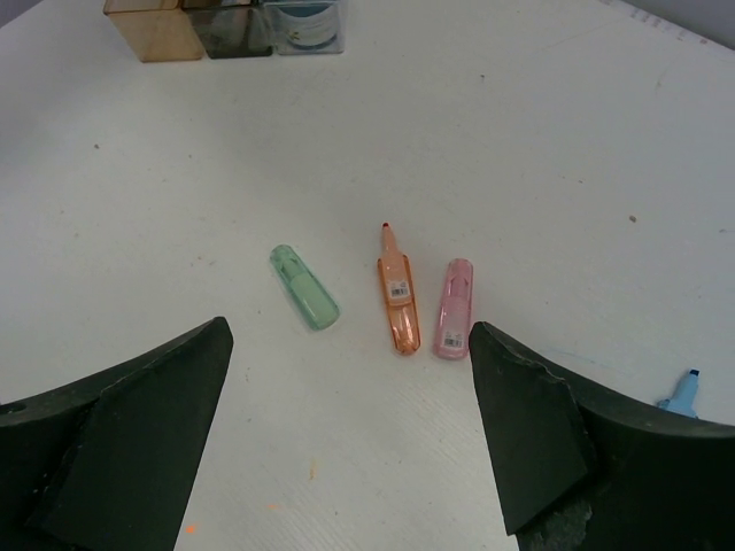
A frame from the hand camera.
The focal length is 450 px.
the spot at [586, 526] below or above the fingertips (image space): below
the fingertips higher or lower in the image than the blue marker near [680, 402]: higher
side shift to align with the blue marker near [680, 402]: 23.4 centimetres to the right
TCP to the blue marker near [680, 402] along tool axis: 5.7 centimetres
